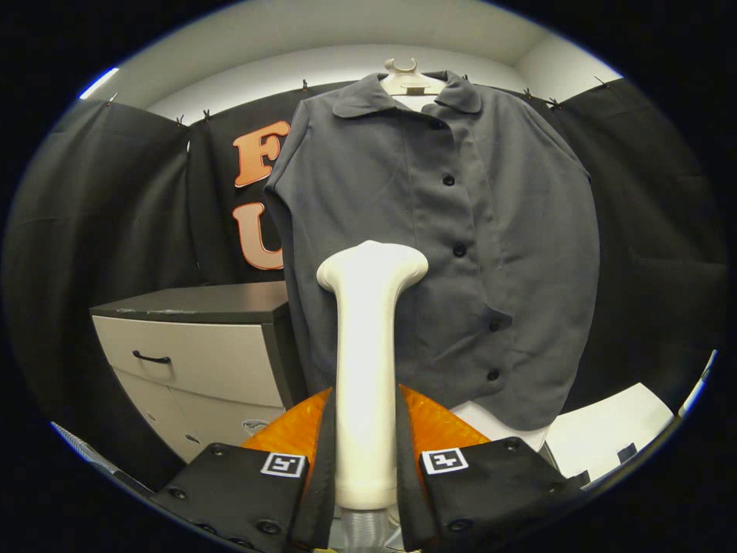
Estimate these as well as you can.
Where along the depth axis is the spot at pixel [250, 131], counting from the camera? Its depth is about 91.6cm.
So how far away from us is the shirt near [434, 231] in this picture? The camera is 28.5cm from the shirt near [434, 231].
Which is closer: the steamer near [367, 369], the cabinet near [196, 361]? The steamer is closest.
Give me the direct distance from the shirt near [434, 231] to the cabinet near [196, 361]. roughly 41.2cm
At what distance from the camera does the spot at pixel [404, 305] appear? Looks like 29.0cm.
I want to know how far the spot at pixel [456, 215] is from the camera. It's 27.6cm away.
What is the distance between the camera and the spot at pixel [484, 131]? It's roughly 27.6cm from the lens.
